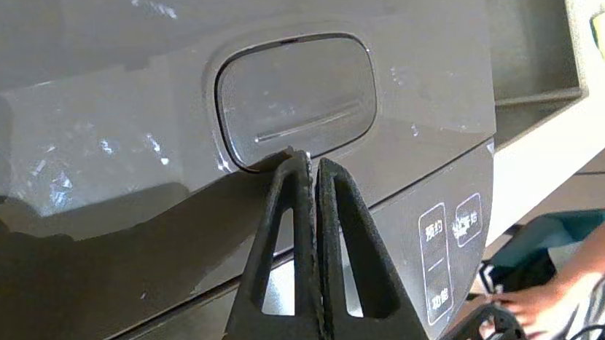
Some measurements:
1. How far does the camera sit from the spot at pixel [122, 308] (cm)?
About 10.9 cm
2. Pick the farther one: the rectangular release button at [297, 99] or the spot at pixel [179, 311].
The rectangular release button at [297, 99]
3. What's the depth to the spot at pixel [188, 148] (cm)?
About 12.3 cm
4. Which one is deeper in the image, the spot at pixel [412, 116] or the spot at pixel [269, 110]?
The spot at pixel [412, 116]
